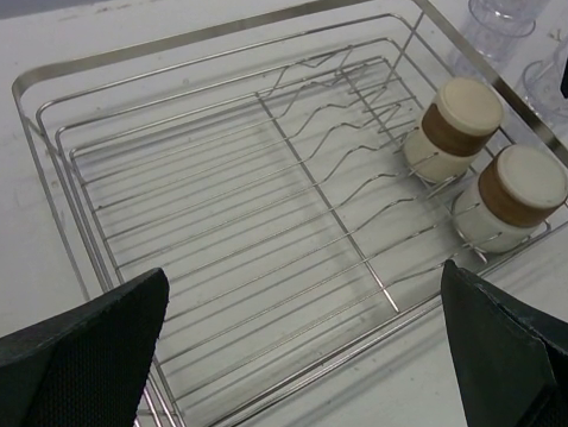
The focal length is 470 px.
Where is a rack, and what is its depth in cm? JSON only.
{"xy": [225, 155], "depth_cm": 47.8}
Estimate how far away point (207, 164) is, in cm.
46.9
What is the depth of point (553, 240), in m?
0.501
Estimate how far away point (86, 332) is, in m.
0.097
